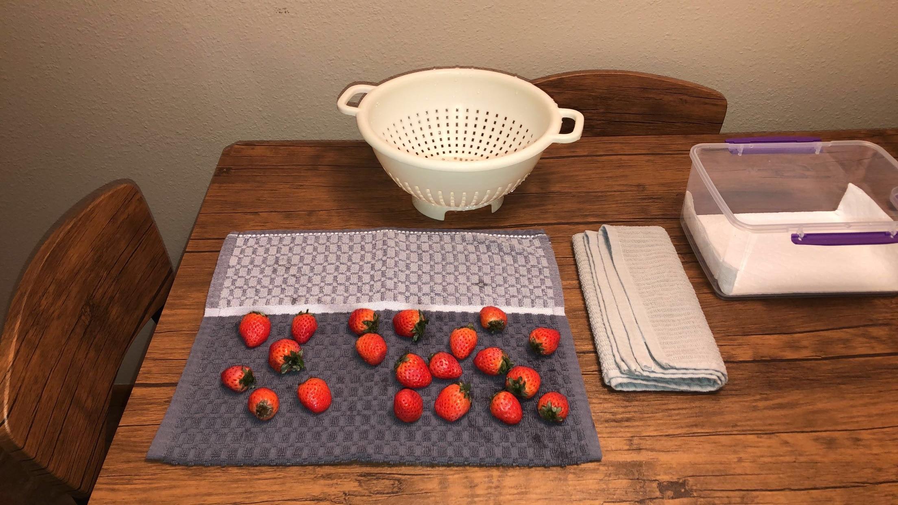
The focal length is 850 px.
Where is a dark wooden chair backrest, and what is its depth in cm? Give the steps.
Position in the image: (637, 103)
Opposite edges: (532, 81), (724, 115)
Apparent size = √((724 - 532)² + (115 - 81)²) = 195 px
Physical size ≈ 29.1 cm
Distance from the camera = focal length · physical size / apparent size = 850 · 29.1 / 195 = 126.8 cm
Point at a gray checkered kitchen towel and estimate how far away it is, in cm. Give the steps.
Position in the image: (359, 384)
Opposite edges: (187, 366), (571, 337)
Apparent size = √((571 - 187)² + (366 - 337)²) = 385 px
Physical size ≈ 41.6 cm
Distance from the camera = focal length · physical size / apparent size = 850 · 41.6 / 385 = 91.8 cm
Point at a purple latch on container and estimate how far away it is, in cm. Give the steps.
Position in the image: (777, 148)
Opposite edges: (727, 143), (818, 146)
Apparent size = √((818 - 727)² + (146 - 143)²) = 91 px
Physical size ≈ 11.5 cm
Distance from the camera = focal length · physical size / apparent size = 850 · 11.5 / 91 = 107.4 cm
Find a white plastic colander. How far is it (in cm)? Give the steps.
Position in the image: (457, 133)
Opposite edges: (337, 106), (577, 138)
Apparent size = √((577 - 337)² + (138 - 106)²) = 242 px
Physical size ≈ 31.5 cm
Distance from the camera = focal length · physical size / apparent size = 850 · 31.5 / 242 = 110.6 cm
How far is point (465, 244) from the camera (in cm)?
104.1
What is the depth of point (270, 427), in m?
0.84
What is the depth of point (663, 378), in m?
0.88
